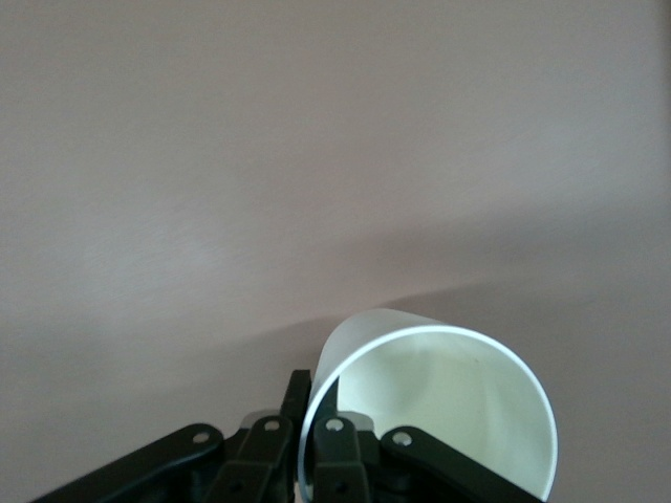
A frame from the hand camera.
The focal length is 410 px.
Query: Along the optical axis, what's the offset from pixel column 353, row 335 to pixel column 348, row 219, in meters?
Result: 0.077 metres
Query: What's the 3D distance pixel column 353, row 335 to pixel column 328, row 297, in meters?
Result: 0.079 metres
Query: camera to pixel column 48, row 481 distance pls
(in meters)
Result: 0.231 metres
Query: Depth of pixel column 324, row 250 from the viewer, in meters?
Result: 0.233 metres
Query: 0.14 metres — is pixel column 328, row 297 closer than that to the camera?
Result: No
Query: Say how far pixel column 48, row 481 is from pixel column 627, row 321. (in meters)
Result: 0.348 metres
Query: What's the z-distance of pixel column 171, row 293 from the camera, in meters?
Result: 0.232 metres
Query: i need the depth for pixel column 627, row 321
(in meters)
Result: 0.237 metres
